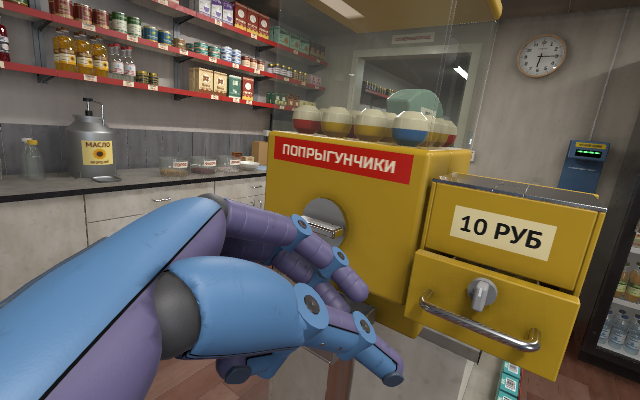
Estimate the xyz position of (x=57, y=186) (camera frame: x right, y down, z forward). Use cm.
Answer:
(-134.4, -6.9, 159.4)

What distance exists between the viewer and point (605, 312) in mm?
1815

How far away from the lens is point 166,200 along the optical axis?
1985 millimetres

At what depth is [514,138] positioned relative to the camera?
250.6 centimetres

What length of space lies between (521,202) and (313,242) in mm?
238

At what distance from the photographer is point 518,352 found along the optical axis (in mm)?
307

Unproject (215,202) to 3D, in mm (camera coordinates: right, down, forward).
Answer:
(-43, 1, 128)

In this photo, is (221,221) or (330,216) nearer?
(221,221)

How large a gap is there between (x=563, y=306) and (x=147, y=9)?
2678mm

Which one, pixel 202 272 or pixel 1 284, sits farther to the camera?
pixel 1 284

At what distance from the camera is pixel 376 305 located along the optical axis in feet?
1.705

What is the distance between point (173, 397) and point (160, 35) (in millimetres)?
2082

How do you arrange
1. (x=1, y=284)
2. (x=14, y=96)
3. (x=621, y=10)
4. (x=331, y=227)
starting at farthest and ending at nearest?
(x=621, y=10) > (x=14, y=96) > (x=1, y=284) > (x=331, y=227)

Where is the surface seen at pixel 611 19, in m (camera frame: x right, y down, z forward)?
(1.963, -1.216, 2.097)

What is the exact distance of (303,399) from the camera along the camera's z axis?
3.321 feet

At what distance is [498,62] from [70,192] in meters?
3.035

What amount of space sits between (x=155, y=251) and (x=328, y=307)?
77 millimetres

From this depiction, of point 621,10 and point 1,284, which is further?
point 621,10

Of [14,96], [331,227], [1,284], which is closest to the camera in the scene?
[331,227]

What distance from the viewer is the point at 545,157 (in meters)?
2.406

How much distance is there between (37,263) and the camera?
1520mm

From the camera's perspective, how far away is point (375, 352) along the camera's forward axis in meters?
0.148

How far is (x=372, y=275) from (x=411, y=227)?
88mm
